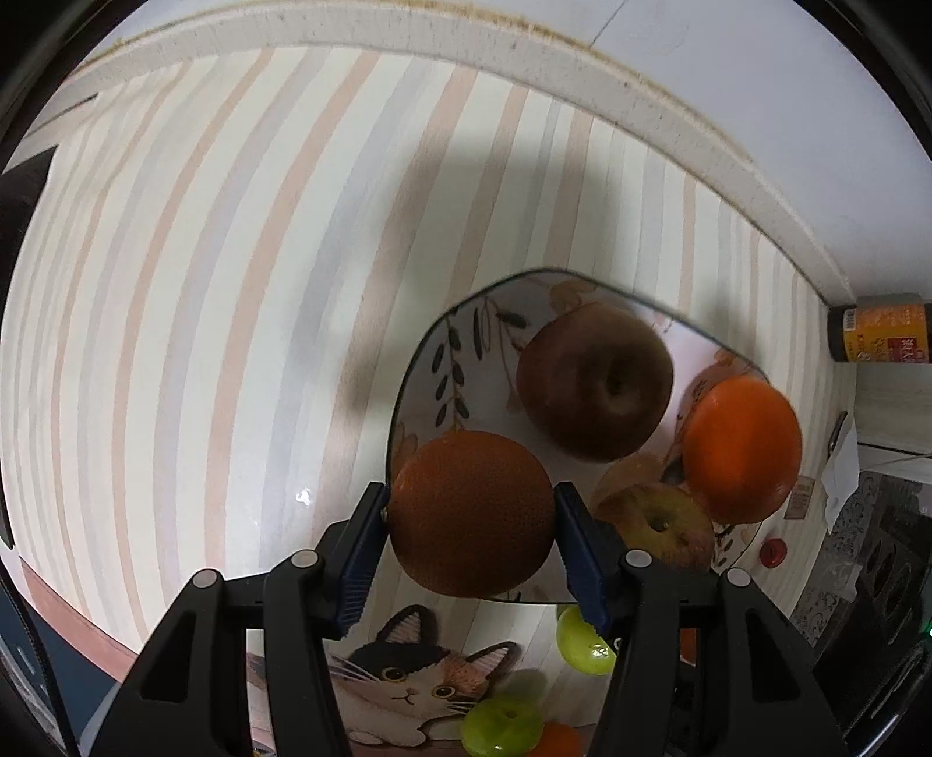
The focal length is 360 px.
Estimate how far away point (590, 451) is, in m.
0.13
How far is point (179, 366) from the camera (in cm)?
13.9
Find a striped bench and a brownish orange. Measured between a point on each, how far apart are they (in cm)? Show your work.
Striped bench: at (204, 290), depth ≈ 13.9 cm
Brownish orange: at (469, 512), depth ≈ 8.8 cm
Difference across the image ≈ 15.8 cm
Depth difference = 13.9 - 8.8 = 5.1 cm
Total distance = sqrt(difference across the image^2 + depth difference^2) = sqrt(15.8^2 + 5.1^2) = 16.6 cm
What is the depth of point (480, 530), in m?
0.09
